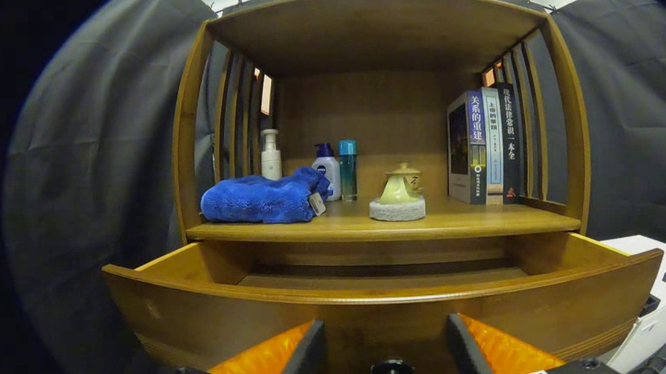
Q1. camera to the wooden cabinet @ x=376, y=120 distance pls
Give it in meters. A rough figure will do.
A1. 0.63 m.

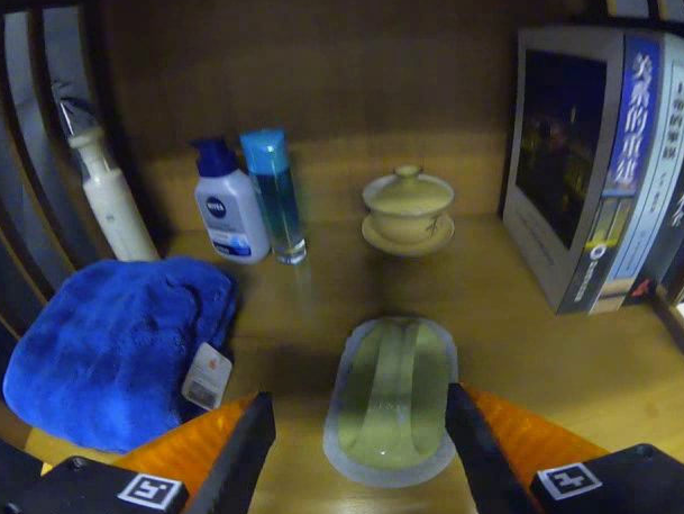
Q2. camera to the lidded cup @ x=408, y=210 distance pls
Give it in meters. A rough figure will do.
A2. 0.30 m.

